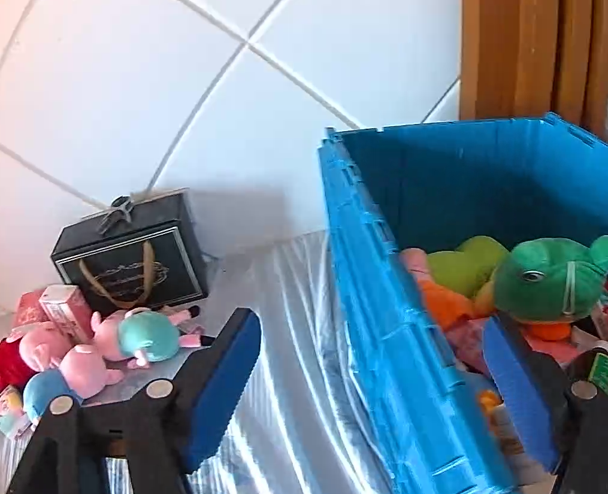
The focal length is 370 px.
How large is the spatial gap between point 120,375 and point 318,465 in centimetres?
36.1

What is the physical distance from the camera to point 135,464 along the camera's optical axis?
0.059 m

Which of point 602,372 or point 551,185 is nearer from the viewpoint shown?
point 602,372

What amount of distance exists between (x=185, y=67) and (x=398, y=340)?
0.594m

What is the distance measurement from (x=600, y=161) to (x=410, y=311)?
44.4cm

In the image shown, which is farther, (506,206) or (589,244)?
(506,206)

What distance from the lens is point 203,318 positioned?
25.84 inches

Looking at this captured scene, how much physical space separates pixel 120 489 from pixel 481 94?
0.944 meters

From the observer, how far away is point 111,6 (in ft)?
1.598

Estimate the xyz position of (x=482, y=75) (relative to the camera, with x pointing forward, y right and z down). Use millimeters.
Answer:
(627, 353, -349)

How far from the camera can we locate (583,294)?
0.264 metres

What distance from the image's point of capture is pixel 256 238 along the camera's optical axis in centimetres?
81.1

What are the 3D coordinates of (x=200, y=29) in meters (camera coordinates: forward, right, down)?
(0.556, -0.200, -0.375)

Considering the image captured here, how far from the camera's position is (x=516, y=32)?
0.578 metres

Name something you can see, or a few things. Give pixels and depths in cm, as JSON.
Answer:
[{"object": "blue crate", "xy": [490, 173], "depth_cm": 56.8}]

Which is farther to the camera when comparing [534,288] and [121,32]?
[121,32]

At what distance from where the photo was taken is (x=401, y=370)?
214 millimetres

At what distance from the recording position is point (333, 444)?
0.430 meters
